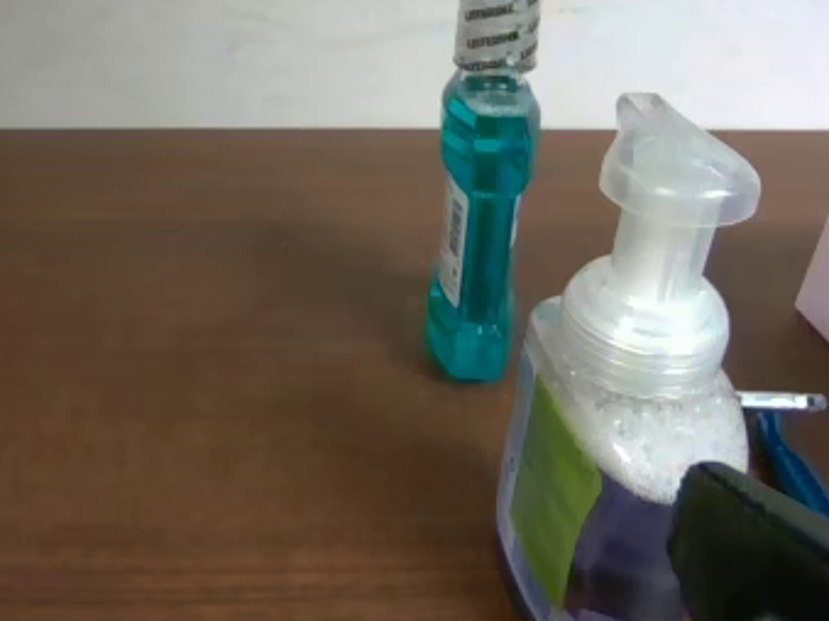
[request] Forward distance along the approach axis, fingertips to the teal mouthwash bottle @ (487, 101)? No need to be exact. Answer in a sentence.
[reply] The teal mouthwash bottle @ (487, 101) lies ahead of the gripper tips, along the gripper axis, by 23 cm.
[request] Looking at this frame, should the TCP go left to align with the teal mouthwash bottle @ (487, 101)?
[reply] no
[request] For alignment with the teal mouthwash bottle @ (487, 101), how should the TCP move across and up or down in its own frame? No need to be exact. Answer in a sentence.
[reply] The in-plane displacement from the gripper axis to the teal mouthwash bottle @ (487, 101) amounts to 7 cm to the right and 2 cm down.
